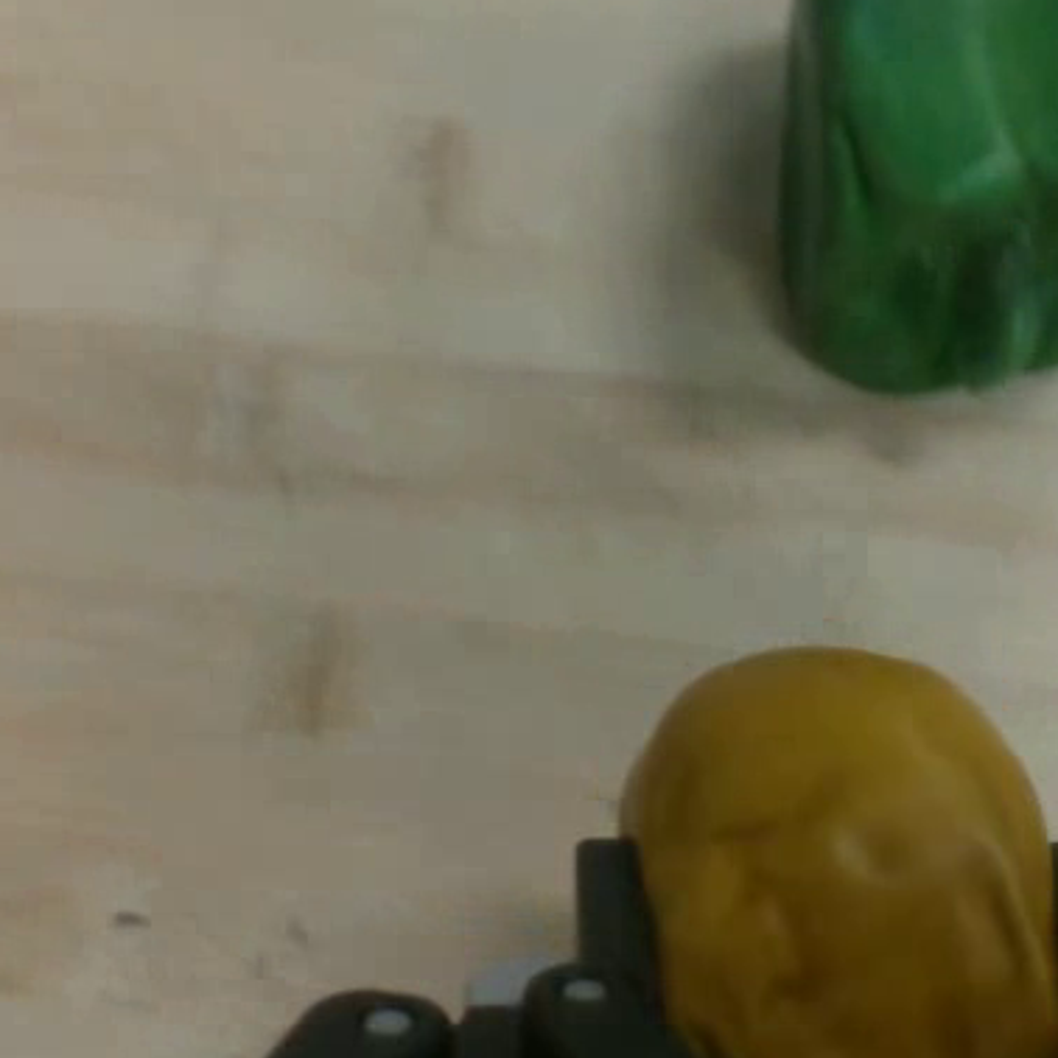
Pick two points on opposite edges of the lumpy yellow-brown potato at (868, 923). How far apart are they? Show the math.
Physical size ≈ 3.7 cm
Opposite edges: (659, 949), (1051, 902)
Size in the image = √((1051 - 659)² + (949 - 902)²) = 395 px
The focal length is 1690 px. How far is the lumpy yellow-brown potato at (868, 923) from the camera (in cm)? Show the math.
Distance from the camera = focal length × physical size / size in the image = 1690 × 3.7 / 395 = 15.8 cm
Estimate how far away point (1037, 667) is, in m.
0.296
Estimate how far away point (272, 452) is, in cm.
30.7
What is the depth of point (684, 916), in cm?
15.7
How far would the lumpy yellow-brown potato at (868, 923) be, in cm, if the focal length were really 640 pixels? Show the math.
Distance from the camera = focal length × physical size / size in the image = 640 × 3.7 / 395 = 6.0 cm
